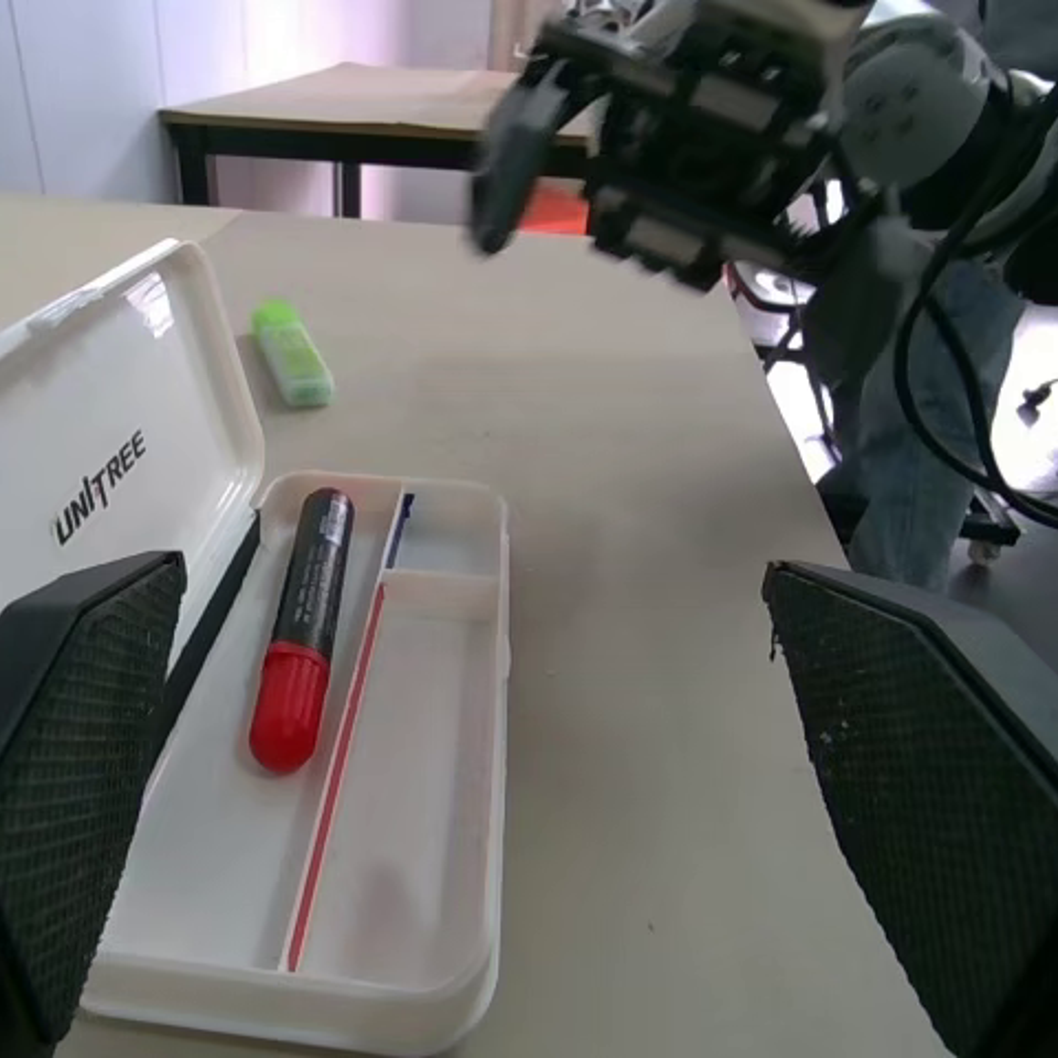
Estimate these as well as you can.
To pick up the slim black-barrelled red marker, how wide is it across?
1.6cm, roughly.
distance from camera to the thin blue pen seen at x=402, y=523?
That's 30.5cm.
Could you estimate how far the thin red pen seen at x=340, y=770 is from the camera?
About 21.2cm from the camera.
